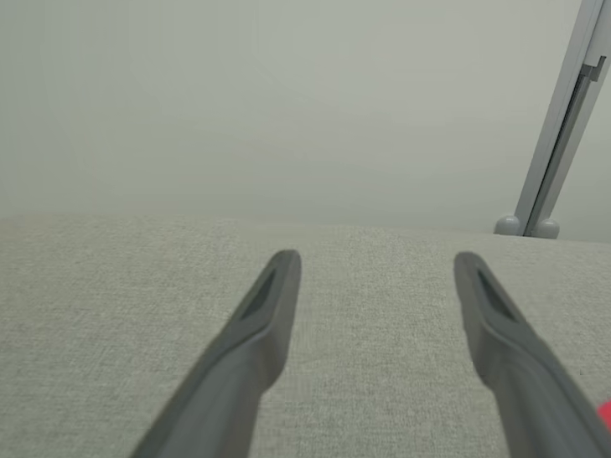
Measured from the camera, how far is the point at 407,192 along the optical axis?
0.635 metres

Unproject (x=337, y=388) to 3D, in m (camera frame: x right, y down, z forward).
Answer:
(0.016, 0.083, 0.211)

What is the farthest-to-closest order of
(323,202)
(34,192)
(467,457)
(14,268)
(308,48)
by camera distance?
(34,192), (323,202), (308,48), (14,268), (467,457)

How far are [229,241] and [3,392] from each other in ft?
0.544

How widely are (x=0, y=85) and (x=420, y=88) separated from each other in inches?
22.95

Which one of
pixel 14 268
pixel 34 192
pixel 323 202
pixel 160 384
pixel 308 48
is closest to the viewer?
pixel 160 384

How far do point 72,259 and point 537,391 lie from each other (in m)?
0.337

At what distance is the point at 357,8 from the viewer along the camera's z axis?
51.7 centimetres

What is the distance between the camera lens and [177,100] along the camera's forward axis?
0.617 meters

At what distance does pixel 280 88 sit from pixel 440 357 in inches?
18.24

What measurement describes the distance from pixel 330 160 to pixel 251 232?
0.971 ft

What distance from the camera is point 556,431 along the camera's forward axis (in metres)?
0.055

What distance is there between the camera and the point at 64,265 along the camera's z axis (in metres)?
0.322

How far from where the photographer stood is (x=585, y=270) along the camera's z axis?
0.989ft

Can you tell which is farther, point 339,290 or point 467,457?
point 339,290

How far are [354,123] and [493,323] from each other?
547 millimetres

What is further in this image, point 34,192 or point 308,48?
point 34,192

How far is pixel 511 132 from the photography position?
0.561 m

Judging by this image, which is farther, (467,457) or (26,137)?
(26,137)

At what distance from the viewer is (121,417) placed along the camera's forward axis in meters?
0.207

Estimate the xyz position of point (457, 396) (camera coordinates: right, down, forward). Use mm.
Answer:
(78, 88, 201)

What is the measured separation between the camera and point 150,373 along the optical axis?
0.228 m

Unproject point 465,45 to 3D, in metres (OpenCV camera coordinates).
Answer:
(0.209, -0.245, 0.514)
